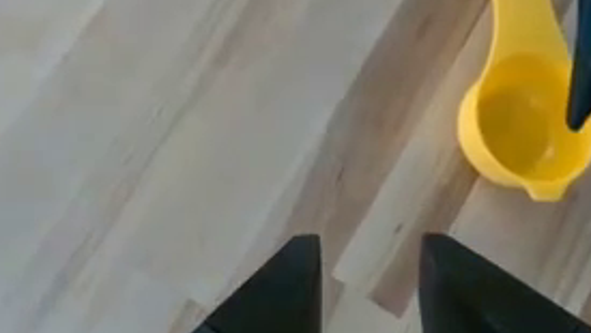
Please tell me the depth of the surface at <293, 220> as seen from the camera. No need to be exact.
0.37 m
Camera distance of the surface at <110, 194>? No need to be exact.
0.36 m
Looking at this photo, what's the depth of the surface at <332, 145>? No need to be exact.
0.38 m
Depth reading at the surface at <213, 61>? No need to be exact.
0.38 m
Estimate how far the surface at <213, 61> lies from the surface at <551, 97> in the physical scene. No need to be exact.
0.19 m
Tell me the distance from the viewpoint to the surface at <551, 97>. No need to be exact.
0.38 m
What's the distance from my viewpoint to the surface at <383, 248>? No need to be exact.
0.37 m
